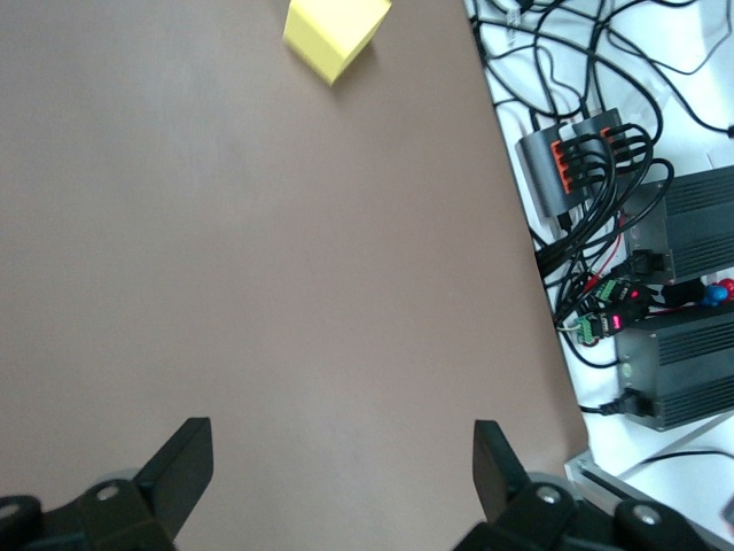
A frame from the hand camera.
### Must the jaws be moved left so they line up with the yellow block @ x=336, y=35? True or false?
True.

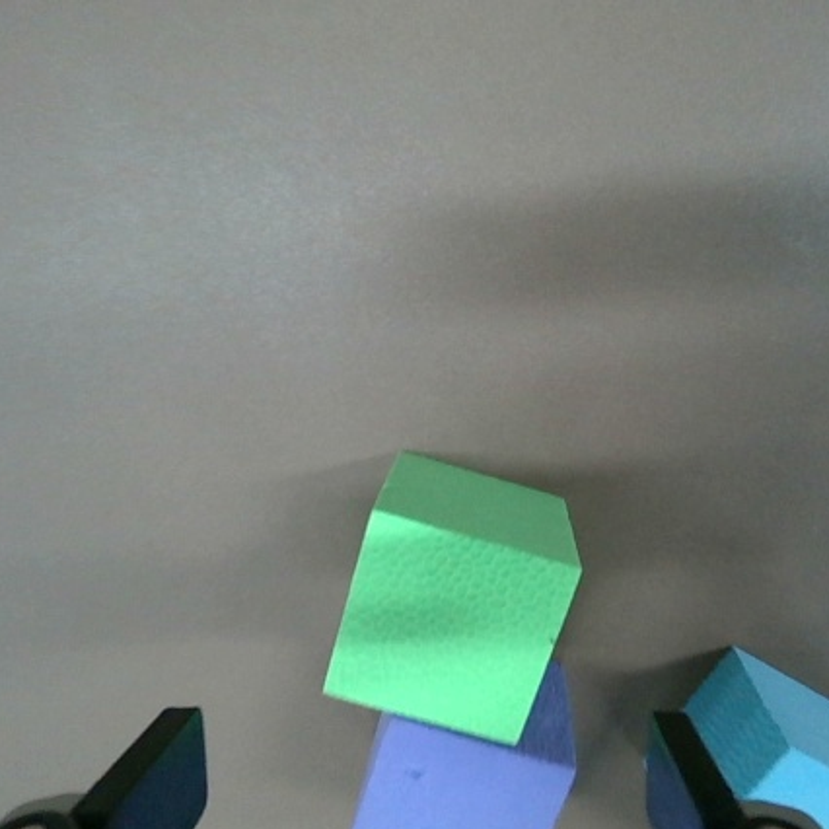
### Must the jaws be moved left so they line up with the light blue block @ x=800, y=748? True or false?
False.

